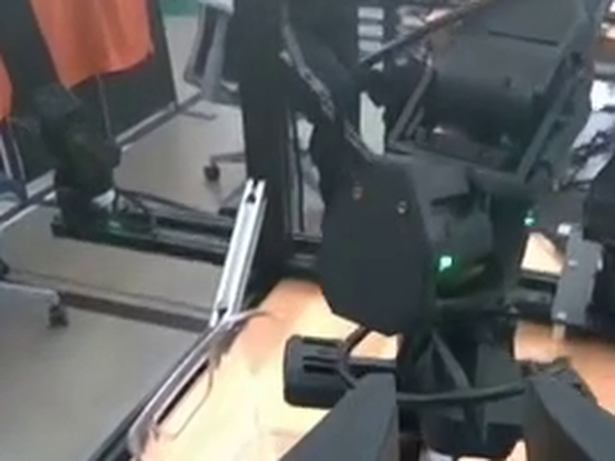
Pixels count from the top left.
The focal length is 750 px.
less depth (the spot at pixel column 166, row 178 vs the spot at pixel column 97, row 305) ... the spot at pixel column 97, row 305
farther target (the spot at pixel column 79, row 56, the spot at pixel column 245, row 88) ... the spot at pixel column 79, row 56
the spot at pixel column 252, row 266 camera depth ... 0.82 m
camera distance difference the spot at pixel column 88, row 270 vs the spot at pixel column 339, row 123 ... 1.88 m
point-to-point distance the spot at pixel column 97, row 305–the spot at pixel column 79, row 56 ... 1.39 m
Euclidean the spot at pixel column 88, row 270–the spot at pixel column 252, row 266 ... 1.93 m
